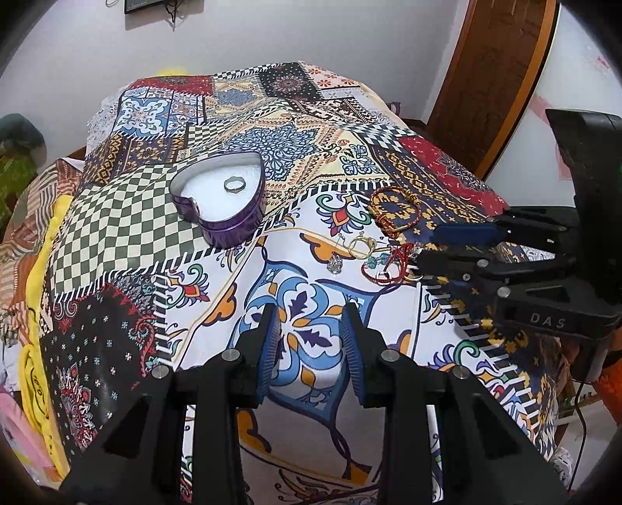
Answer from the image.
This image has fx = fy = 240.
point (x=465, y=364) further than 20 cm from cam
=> no
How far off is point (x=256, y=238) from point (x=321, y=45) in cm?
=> 150.1 cm
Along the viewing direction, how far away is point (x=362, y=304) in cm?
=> 14.5 cm
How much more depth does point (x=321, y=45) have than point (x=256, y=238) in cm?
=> 84.7 cm
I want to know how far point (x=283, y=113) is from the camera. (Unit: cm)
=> 34.2 cm
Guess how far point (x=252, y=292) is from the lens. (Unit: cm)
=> 16.3 cm
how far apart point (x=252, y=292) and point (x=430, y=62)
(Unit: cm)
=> 222.8 cm
